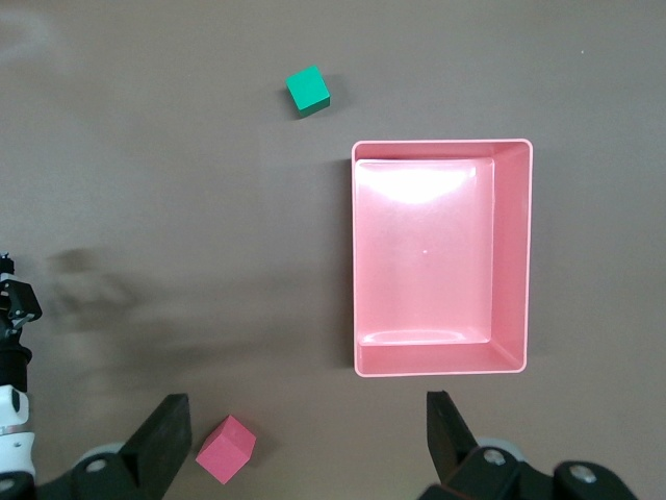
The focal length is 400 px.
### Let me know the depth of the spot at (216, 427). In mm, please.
Roughly 674 mm from the viewpoint.

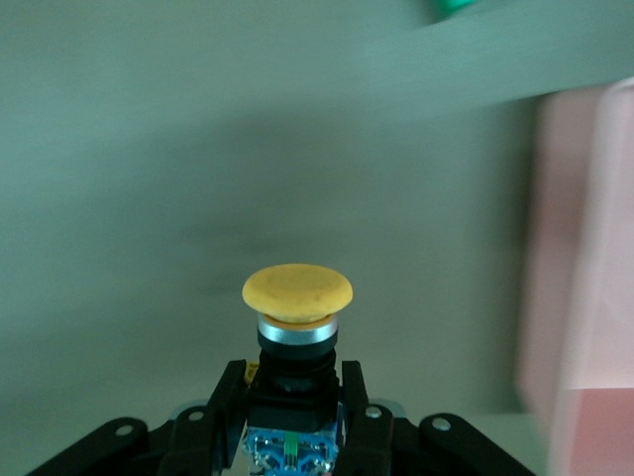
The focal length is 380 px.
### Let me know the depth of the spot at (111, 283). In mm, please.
Roughly 416 mm from the viewpoint.

